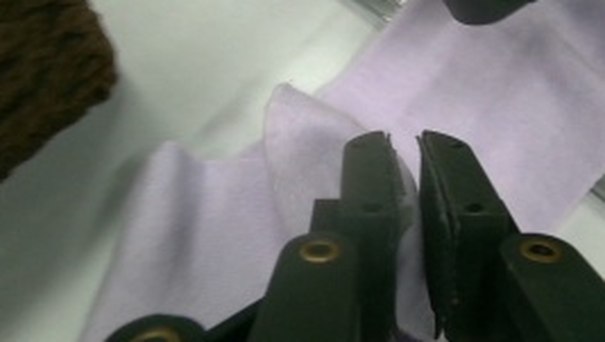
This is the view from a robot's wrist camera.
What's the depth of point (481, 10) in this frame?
4.7in.
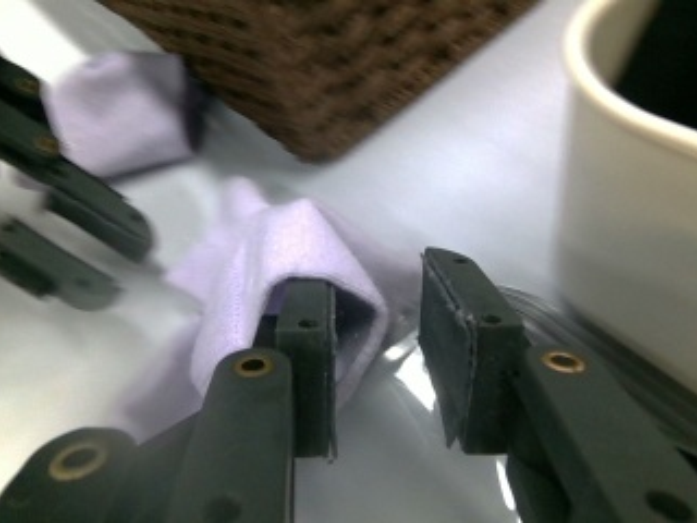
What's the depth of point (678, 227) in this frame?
3.3in.
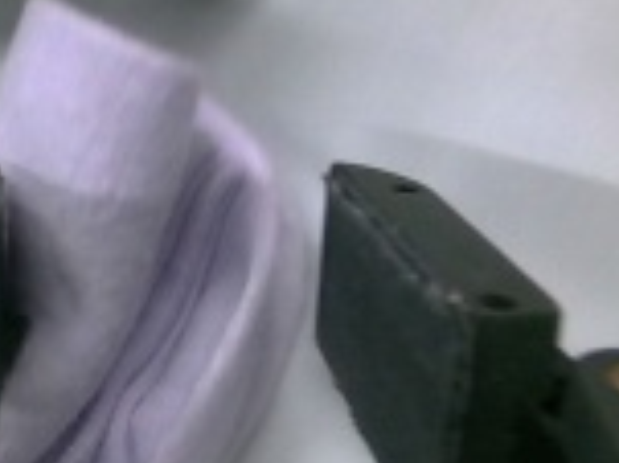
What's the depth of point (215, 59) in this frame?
5.7in.
